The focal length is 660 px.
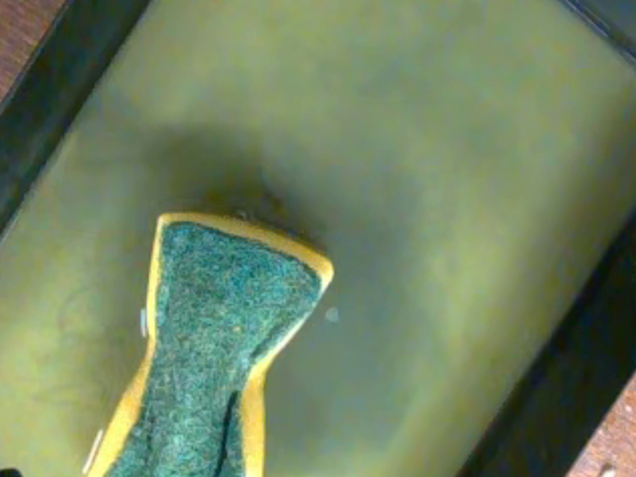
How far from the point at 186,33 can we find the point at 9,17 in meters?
0.050

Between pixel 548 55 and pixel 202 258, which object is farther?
pixel 548 55

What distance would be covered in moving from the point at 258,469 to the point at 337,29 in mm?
140

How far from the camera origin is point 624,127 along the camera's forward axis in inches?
8.93

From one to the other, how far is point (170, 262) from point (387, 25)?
0.333 ft

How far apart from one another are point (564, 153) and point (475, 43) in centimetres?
4.9

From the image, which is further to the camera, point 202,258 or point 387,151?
point 387,151

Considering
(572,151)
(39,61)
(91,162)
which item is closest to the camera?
(39,61)

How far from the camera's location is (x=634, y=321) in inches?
7.94

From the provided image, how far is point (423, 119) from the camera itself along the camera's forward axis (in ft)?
0.708

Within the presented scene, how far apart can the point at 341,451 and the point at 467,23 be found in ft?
0.495

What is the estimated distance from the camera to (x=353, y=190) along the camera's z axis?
0.215 meters

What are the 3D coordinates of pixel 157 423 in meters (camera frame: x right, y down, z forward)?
(-0.045, 0.053, 0.186)

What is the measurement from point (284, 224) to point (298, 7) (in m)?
0.067

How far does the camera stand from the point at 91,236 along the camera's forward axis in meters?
0.204

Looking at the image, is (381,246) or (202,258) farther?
(381,246)

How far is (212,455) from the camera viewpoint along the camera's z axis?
0.190 metres

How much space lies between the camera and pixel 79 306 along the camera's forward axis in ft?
0.674

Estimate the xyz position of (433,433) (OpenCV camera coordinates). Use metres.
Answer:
(0.042, 0.070, 0.229)

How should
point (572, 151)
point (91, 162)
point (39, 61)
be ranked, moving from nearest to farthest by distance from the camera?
point (39, 61), point (91, 162), point (572, 151)

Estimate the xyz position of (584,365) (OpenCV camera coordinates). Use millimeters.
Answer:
(89, 42, 210)

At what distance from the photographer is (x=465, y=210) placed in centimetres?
22.1

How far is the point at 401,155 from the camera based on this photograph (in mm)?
216
